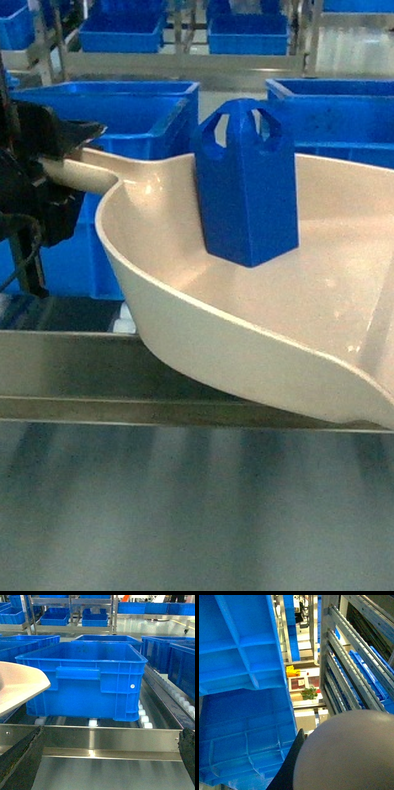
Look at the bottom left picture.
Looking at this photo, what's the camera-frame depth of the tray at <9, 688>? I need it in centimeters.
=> 31.2 centimeters.
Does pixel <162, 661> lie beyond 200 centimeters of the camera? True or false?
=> False.
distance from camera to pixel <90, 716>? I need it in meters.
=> 0.442 meters.
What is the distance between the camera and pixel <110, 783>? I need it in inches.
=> 24.7 inches.
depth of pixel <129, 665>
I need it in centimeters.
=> 37.0 centimeters.
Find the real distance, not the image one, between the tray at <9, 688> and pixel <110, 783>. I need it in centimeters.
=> 53.1 centimeters.
